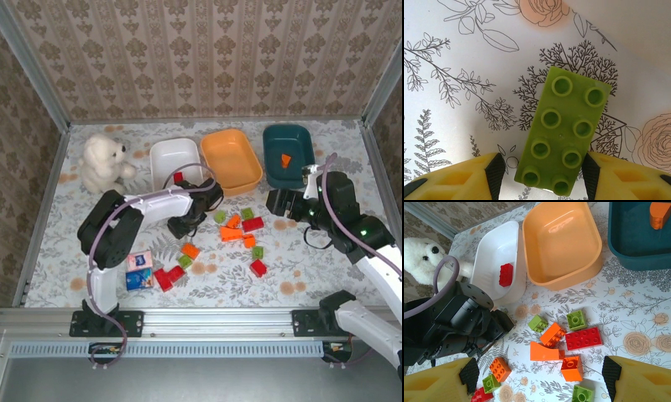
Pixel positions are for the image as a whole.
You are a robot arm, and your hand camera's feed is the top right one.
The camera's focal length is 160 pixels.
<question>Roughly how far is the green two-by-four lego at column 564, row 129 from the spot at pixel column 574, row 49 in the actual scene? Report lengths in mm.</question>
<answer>A straight line from the green two-by-four lego at column 564, row 129 to the spot at pixel column 574, row 49 would be 41 mm long.</answer>
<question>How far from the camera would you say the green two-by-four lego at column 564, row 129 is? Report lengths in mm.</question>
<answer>The estimated depth of the green two-by-four lego at column 564, row 129 from the camera is 81 mm.</answer>
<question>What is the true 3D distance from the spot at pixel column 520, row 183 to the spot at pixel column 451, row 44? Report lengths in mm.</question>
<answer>The actual distance between the spot at pixel column 520, row 183 and the spot at pixel column 451, row 44 is close to 87 mm.</answer>
